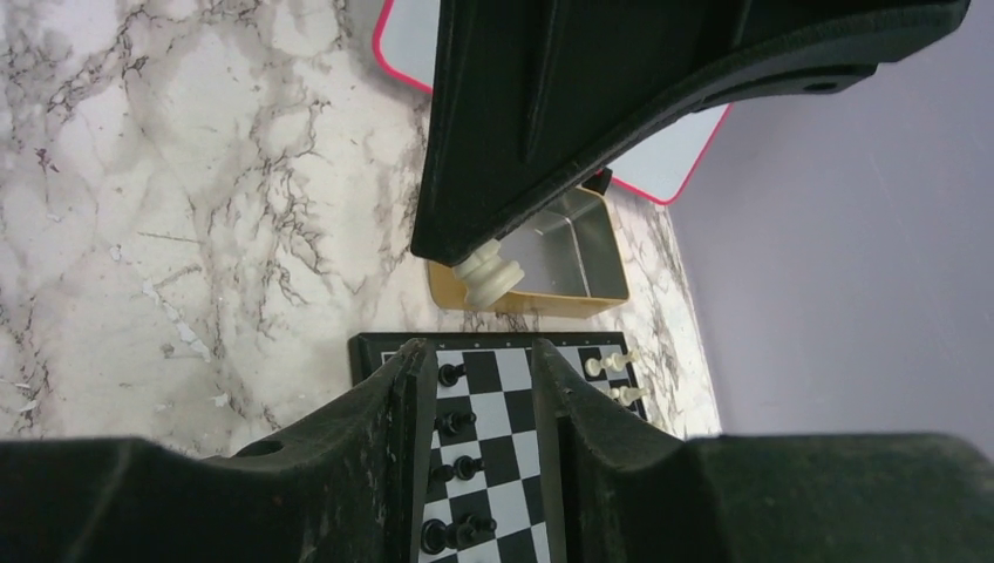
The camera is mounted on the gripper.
In the gripper's forward direction, the gap from the tips to the board seen at (498, 495) measures 1.2 in.
Measured left/right from the fingertips, the board seen at (498, 495) sits 0.2 in right.
